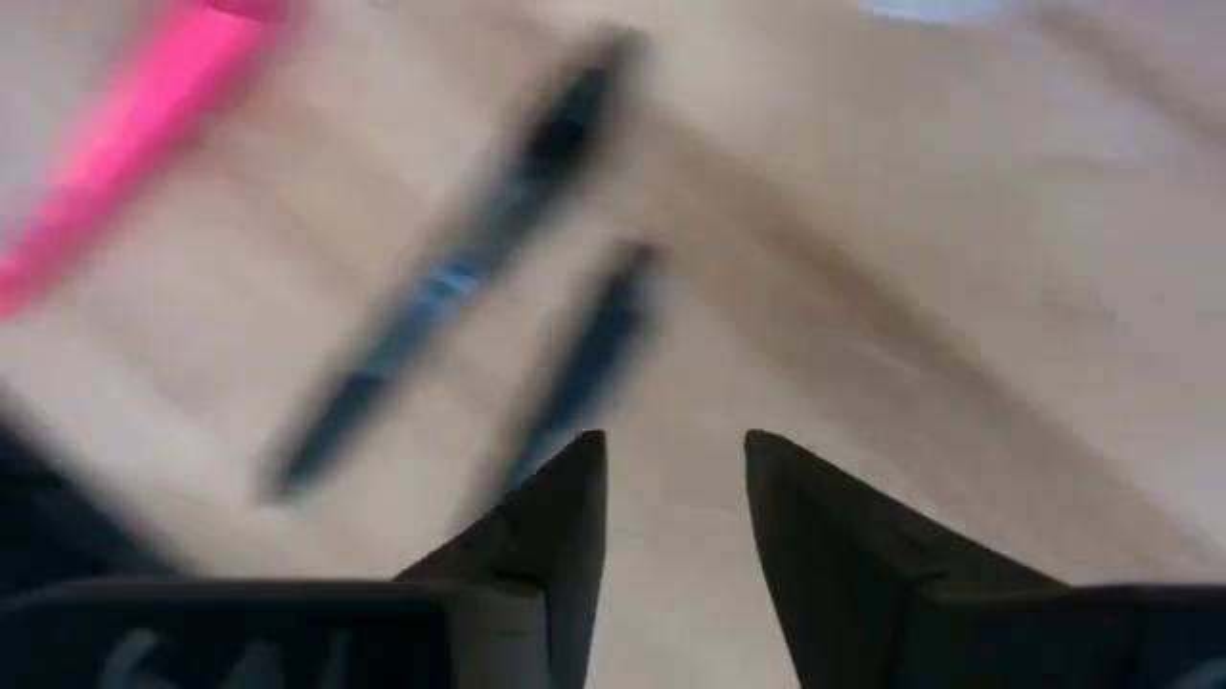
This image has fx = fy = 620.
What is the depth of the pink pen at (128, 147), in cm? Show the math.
True size ≈ 1.9 cm
Opposite edges: (88, 111), (154, 169)
Size in pixels = √((154 - 88)² + (169 - 111)²) = 88 px
Distance = focal length × true size / size in pixels = 620 × 1.9 / 88 = 13.4 cm
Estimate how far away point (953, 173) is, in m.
0.10
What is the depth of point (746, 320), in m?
0.11
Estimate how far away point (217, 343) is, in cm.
14.7
